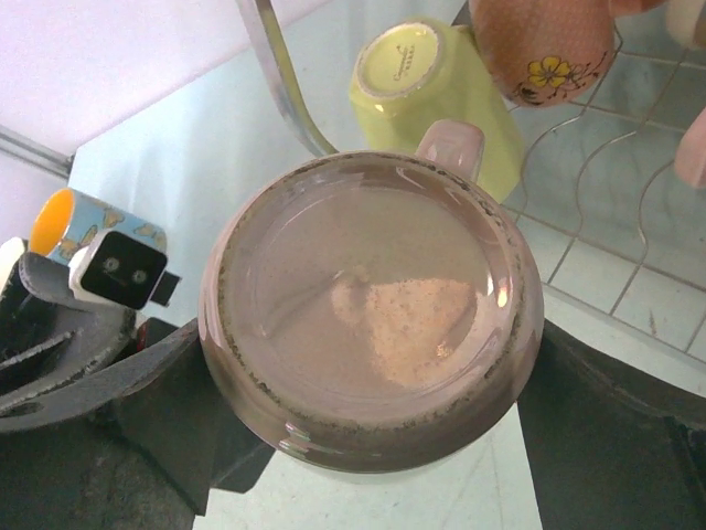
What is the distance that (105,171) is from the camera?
75.0 cm

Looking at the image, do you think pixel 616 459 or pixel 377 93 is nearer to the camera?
pixel 616 459

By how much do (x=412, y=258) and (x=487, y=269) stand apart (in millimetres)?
18

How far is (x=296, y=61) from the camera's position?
1.858ft

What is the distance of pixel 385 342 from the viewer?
0.10 meters

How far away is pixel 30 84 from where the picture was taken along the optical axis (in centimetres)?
70.3

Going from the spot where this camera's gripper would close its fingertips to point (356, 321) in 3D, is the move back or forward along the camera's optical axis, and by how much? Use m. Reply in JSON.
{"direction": "back", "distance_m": 0.042}

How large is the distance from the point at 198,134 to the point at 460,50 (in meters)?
0.48

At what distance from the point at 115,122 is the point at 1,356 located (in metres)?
0.68

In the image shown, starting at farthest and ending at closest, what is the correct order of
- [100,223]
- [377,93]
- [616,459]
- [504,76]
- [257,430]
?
[100,223] → [504,76] → [377,93] → [257,430] → [616,459]

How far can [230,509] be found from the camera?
0.41m

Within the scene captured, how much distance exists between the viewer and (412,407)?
0.10m

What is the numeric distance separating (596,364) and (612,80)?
0.32m

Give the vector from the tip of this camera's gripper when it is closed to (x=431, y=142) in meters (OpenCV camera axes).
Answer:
(0.019, -0.056, 0.002)

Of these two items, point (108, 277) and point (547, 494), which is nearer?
point (547, 494)

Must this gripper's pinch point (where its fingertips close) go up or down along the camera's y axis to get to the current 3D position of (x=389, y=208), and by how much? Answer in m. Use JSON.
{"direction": "up", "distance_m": 0.031}

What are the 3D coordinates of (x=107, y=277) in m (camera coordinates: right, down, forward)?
(-0.145, 0.008, 0.290)

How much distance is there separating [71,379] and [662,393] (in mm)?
175

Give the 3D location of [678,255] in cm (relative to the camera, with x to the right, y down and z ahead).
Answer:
(20.2, -0.6, 28.1)

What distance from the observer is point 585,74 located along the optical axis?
0.932ft

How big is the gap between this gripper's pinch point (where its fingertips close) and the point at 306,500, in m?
0.28

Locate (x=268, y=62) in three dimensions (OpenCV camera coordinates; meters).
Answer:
(-0.047, -0.114, 0.270)

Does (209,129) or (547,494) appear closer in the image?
(547,494)

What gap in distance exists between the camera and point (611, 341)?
288mm

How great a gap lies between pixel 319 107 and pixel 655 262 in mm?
363

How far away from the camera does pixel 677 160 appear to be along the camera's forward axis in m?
0.22

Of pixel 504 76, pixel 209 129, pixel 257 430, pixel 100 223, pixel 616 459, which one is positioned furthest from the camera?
pixel 209 129
